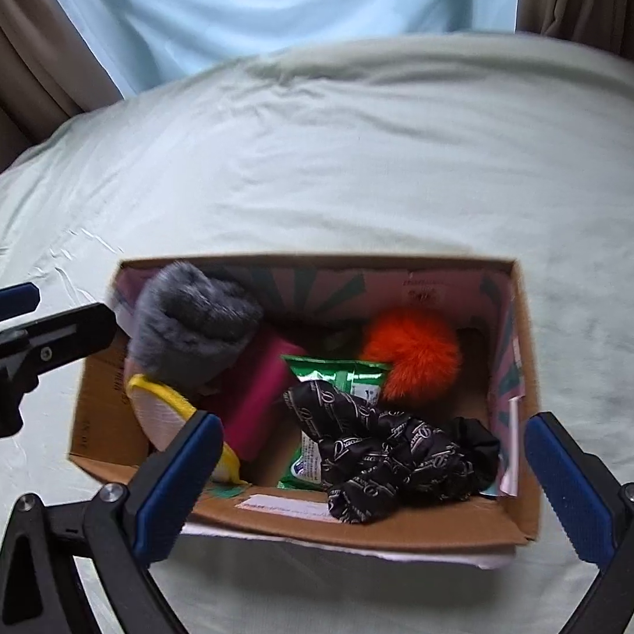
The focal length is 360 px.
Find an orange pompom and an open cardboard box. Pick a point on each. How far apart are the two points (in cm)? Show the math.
Orange pompom: pixel (410, 351), depth ≈ 22.8 cm
Open cardboard box: pixel (101, 417), depth ≈ 22.0 cm
Offset across the image ≈ 24.8 cm
Depth offset = 22.8 − 22.0 = 0.8 cm
Total distance = √(offset across the image² + depth offset²) = √(24.8² + 0.8²) = 24.8 cm
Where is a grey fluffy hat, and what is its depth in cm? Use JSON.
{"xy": [192, 327], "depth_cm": 20.3}
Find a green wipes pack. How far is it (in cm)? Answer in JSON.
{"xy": [337, 374], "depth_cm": 23.8}
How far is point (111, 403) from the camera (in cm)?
23.3
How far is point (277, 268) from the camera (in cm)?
23.7
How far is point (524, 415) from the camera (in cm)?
17.3
